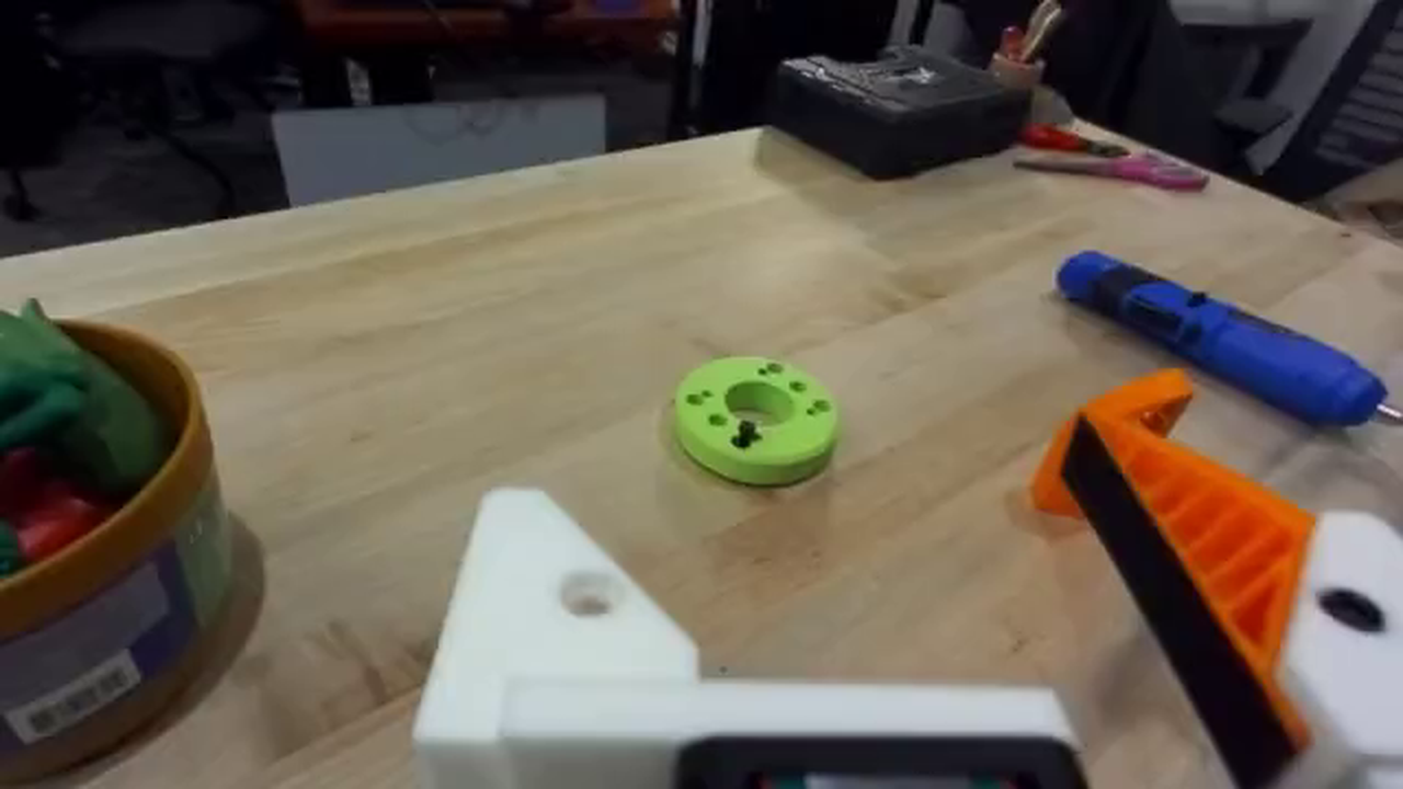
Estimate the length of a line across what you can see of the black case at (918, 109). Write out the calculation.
Actual span ≈ 26.1 cm
Edges: (775, 127), (1030, 96)
Span in the image = √((1030 − 775)² + (127 − 96)²) = 257 px
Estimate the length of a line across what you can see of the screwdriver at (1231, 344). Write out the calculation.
Actual span ≈ 4.2 cm
Edges: (1216, 375), (1247, 314)
Span in the image = √((1247 − 1216)² + (375 − 314)²) = 68 px
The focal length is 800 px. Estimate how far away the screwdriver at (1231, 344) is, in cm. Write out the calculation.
Distance = focal length × actual span ÷ span in the image = 800 × 4.2 ÷ 68 = 49.4 cm
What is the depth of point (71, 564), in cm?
21.5
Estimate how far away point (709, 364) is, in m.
0.45
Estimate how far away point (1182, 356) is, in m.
0.55
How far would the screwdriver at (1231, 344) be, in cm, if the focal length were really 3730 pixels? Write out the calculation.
Distance = focal length × actual span ÷ span in the image = 3730 × 4.2 ÷ 68 = 230.4 cm
